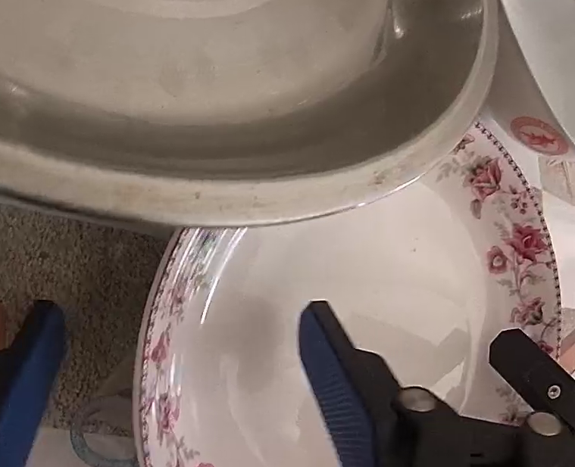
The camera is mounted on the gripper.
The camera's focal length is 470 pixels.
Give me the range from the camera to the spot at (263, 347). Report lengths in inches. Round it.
5 in
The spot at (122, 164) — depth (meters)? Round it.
0.07 m
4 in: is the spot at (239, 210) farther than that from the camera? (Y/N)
N
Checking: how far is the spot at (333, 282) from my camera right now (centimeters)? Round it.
15 cm
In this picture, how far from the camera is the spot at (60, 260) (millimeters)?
118 mm
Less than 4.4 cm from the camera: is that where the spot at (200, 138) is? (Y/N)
N
